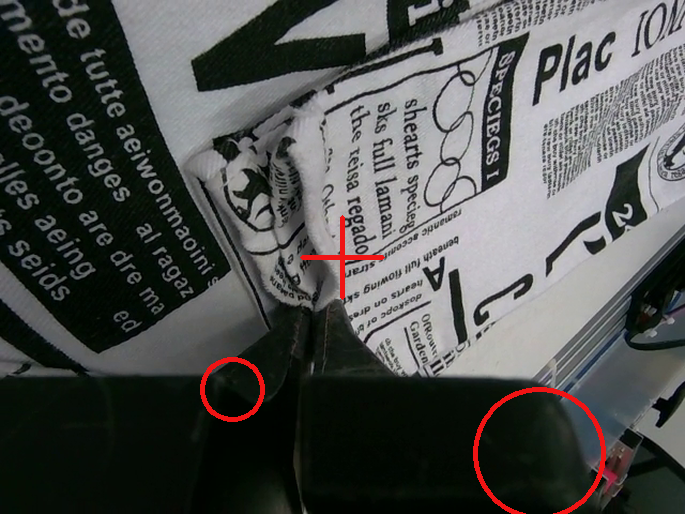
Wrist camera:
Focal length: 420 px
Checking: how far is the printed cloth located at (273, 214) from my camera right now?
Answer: 0.116 m
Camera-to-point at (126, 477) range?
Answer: 0.030 m
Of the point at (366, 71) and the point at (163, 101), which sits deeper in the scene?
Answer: The point at (366, 71)
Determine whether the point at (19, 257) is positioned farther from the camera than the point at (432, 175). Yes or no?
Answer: No
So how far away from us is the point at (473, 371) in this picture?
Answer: 0.269 m
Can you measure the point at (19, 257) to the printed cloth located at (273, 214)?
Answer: 0.059 m
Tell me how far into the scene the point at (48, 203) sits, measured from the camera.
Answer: 0.089 m
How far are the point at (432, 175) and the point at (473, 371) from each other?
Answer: 0.166 m
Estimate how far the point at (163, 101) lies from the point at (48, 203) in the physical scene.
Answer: 0.033 m
